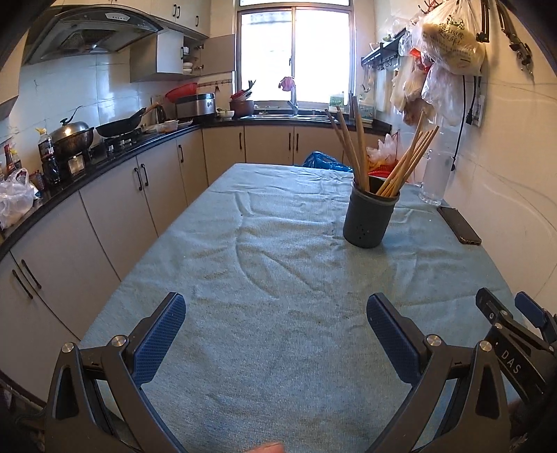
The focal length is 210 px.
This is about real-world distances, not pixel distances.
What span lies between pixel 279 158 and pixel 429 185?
47.19 inches

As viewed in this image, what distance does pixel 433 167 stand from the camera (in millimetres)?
458

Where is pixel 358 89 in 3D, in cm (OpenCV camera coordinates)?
(72.8, -127.6, 150.8)

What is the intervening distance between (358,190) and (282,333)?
0.23 meters

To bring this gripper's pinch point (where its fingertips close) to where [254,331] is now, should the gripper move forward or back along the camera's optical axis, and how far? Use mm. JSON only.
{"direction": "forward", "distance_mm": 85}

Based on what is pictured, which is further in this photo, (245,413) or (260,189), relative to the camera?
(260,189)

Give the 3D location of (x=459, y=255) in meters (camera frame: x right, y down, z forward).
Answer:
(0.371, 0.048, 0.316)

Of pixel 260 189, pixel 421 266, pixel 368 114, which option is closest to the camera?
pixel 421 266

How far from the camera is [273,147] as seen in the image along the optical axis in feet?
4.90

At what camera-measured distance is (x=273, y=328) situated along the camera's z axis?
0.22 metres

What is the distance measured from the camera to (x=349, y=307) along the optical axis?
0.798 ft

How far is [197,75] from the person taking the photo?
1.61 meters

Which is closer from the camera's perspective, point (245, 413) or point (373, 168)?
point (245, 413)

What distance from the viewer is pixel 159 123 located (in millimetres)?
1437

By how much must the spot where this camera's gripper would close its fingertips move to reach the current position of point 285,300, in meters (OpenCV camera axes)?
(0.012, 0.049, 0.125)

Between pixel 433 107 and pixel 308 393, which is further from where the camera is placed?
pixel 433 107

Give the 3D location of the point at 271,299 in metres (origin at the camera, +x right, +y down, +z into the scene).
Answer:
(-0.007, 0.082, 0.255)

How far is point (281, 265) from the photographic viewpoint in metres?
0.30

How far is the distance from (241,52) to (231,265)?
2242mm

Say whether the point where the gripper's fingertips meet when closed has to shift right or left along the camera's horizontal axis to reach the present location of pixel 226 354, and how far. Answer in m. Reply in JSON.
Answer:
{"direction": "left", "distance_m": 0.051}

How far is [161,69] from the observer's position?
1067 mm

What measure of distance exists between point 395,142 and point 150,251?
4.765 feet

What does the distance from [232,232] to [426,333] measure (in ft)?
1.12

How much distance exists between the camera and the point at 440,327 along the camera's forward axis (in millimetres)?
201

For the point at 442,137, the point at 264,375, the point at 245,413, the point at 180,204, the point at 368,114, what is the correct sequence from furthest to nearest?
the point at 368,114, the point at 180,204, the point at 442,137, the point at 264,375, the point at 245,413

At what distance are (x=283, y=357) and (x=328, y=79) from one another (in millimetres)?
2191

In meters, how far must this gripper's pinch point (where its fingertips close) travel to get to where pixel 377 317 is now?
0.06
